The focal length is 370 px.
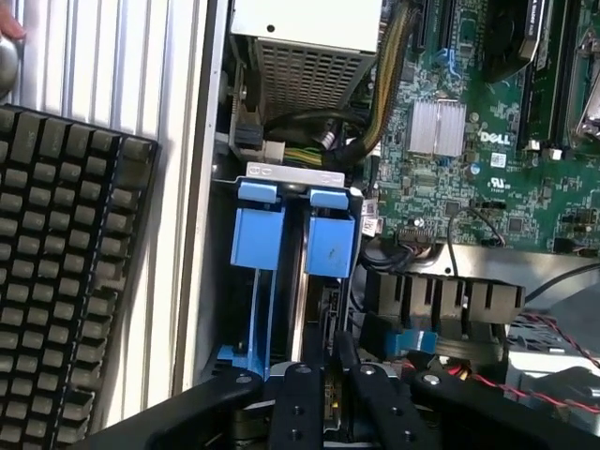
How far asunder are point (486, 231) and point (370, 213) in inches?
5.38

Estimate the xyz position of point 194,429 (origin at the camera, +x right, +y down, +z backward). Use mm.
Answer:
(-25, 47, -86)

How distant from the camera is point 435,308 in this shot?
0.242m

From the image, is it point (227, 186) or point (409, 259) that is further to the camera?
point (409, 259)

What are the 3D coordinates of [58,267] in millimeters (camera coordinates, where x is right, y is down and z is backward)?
(-189, 30, -286)

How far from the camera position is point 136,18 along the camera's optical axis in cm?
31.4

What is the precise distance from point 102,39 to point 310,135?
0.197 m

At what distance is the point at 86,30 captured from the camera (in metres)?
0.312

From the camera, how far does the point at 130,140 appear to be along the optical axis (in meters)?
0.286

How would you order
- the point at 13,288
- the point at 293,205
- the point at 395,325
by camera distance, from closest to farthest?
the point at 293,205, the point at 395,325, the point at 13,288

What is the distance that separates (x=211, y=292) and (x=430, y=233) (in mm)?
198

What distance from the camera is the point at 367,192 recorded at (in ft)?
0.832

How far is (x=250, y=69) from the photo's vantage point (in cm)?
18.8

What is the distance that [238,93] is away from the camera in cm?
17.8

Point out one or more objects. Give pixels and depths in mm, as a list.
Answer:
- black keyboard (56, 281): 291 mm

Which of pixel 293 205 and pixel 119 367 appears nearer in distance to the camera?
pixel 293 205

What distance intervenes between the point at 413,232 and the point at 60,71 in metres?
0.330

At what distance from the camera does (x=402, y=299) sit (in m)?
0.240
